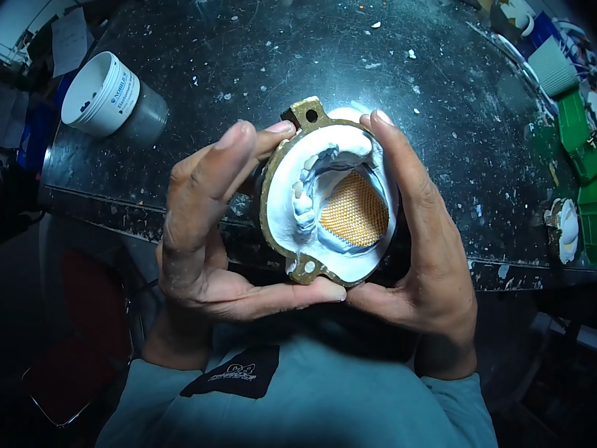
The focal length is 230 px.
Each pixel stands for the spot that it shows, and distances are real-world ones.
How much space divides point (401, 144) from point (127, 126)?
0.269m

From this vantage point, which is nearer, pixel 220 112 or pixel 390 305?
pixel 390 305

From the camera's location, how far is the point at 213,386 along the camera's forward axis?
0.638ft

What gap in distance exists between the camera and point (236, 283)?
14.0 centimetres

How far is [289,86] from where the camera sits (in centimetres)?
18.6

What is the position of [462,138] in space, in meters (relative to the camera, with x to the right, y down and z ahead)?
(0.174, -0.087, 0.183)

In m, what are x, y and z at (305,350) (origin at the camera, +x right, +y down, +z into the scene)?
(0.011, 0.162, 0.261)

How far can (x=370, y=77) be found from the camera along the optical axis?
0.606 feet

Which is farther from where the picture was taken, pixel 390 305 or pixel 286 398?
pixel 286 398

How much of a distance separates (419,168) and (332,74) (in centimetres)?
14.1

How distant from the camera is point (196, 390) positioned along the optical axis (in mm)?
184

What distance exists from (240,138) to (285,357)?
263 millimetres

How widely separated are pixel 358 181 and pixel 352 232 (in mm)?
34

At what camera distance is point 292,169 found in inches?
4.16

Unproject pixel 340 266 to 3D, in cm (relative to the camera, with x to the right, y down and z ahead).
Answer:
(2.7, 2.7, 14.5)

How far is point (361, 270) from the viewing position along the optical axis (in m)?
0.152

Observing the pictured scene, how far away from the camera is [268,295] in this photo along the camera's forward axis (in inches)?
5.32

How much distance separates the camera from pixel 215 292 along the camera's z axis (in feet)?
0.405

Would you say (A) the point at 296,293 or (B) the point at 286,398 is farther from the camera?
(B) the point at 286,398

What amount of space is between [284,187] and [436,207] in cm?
8.5

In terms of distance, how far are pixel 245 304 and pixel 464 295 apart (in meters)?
0.151
